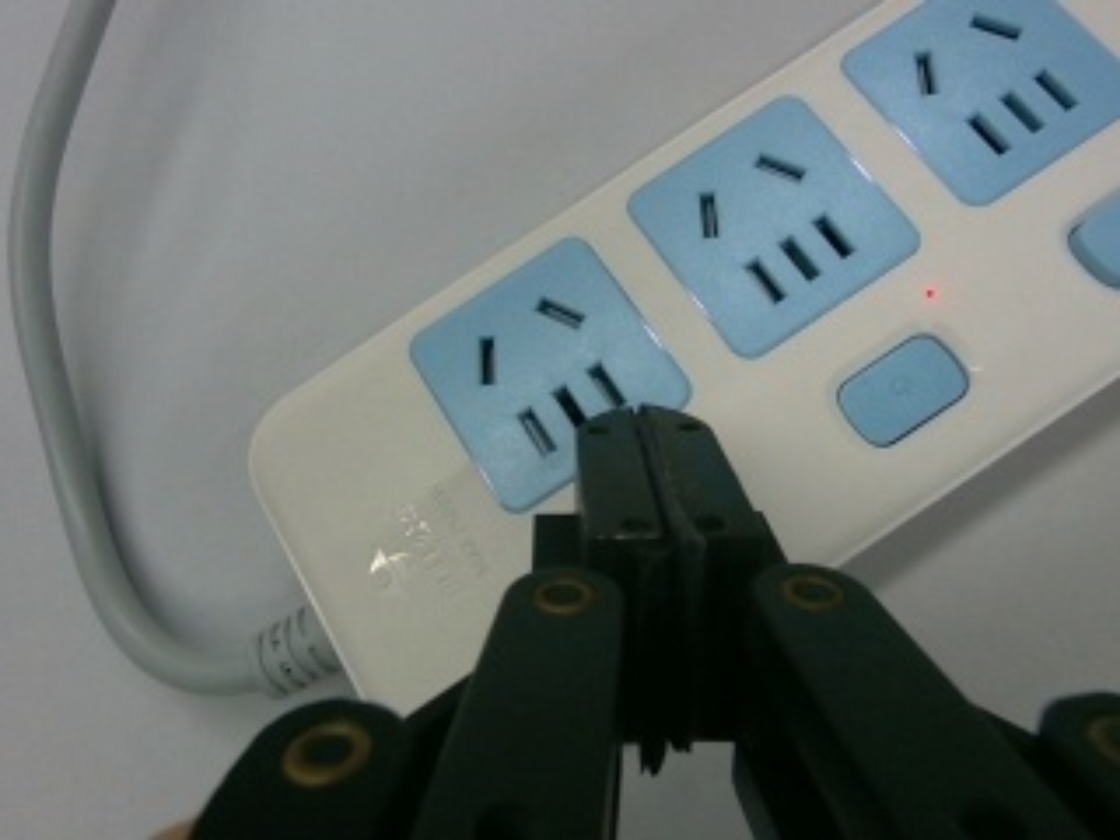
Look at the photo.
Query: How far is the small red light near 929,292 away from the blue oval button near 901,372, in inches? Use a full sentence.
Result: The blue oval button near 901,372 lies at a distance from the small red light near 929,292 of about 0.5 inches.
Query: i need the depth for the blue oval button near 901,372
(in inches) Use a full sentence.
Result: From where the picture was taken, the blue oval button near 901,372 is about 4.4 inches away.
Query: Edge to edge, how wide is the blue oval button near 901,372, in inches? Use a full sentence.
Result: Side to side, the width of the blue oval button near 901,372 is about 0.4 inches.
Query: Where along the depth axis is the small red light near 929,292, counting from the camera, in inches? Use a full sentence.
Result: Looking through the camera, the small red light near 929,292 is about 4.5 inches away.
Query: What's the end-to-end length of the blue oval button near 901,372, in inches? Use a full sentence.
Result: The longest side of the blue oval button near 901,372 is approximately 0.7 inches.
